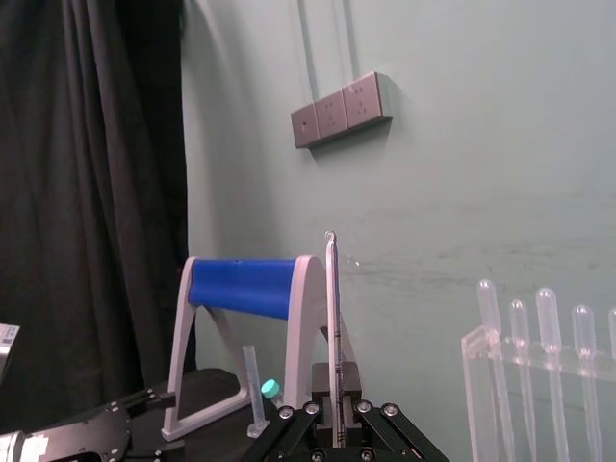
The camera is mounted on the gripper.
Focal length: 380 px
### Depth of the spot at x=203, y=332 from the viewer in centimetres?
142.0 cm

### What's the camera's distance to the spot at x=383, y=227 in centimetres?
80.6 cm

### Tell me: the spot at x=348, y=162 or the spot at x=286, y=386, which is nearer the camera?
the spot at x=286, y=386

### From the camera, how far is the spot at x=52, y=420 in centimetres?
107.5 cm

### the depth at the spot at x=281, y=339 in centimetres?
112.1 cm

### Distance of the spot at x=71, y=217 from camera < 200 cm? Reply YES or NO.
YES

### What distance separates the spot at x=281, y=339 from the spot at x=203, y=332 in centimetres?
43.9 cm

